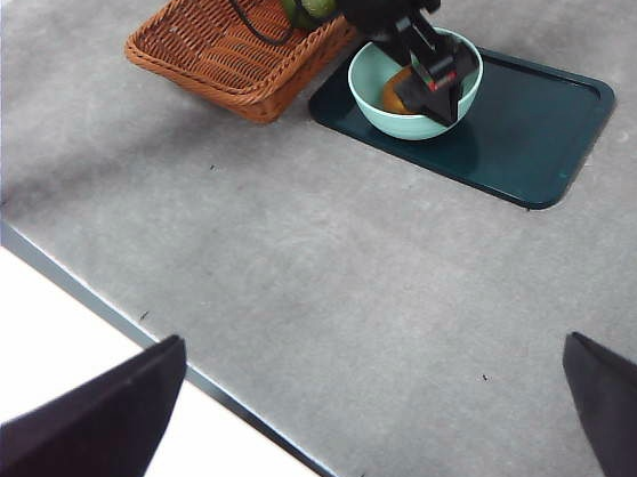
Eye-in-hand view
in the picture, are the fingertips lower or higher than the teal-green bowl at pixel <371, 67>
lower
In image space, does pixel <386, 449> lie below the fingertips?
yes
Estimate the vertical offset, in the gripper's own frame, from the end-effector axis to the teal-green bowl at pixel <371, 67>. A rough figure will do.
up 0.04 m
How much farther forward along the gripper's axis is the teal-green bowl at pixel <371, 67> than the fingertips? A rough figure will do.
0.41 m
